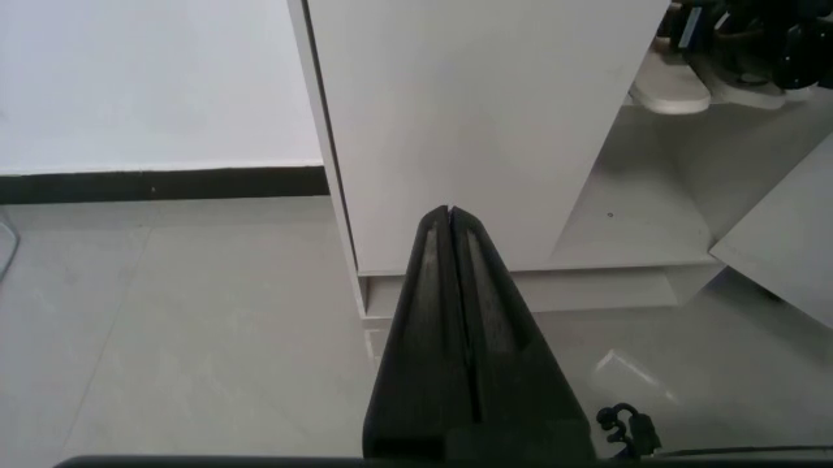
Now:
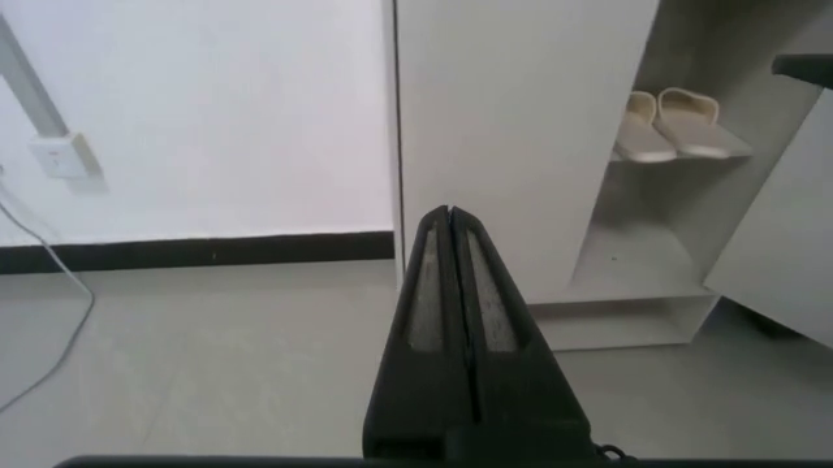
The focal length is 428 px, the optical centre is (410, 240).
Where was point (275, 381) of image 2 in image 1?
[219, 341]
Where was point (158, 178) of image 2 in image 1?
[62, 101]
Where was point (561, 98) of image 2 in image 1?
[553, 26]
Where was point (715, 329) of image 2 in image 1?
[715, 289]
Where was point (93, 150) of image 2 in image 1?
out of view
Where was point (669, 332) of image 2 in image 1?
[662, 295]
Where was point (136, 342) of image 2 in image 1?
[66, 292]
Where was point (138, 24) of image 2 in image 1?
out of view
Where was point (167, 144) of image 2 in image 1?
[60, 59]
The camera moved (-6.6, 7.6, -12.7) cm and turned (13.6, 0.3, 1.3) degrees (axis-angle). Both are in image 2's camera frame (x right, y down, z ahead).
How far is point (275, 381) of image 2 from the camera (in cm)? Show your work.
Same point in image 1: (219, 341)
Lens distortion: small
Corrected for the turn = (219, 341) rotated by (-13.6, -0.3, -1.3) degrees = (202, 462)
Parallax in y = 462 - 381 = 81 px
Pixels from centre = 462 - 240 = 222 px
Depth = (focal length * move down - pixels from centre * move ahead) / parallax = (428 * 7.6 - 222 * (-12.7)) / 81 = (3252.8 - (-2819.4)) / 81 = 6072.2 / 81 = 75.0 cm
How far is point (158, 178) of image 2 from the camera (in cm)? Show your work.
Same point in image 1: (62, 101)
Lens distortion: small
Corrected for the turn = (62, 101) rotated by (-13.6, -0.3, -1.3) degrees = (72, 214)
Parallax in x = 72 - 158 = -86 px
Pixels from centre = 72 - 410 = -338 px
Depth = (focal length * move right - pixels from centre * move ahead) / parallax = (428 * (-6.6) - (-338) * (-12.7)) / (-86) = (-2824.8 - 4292.6) / (-86) = -7117.4 / (-86) = 82.8 cm
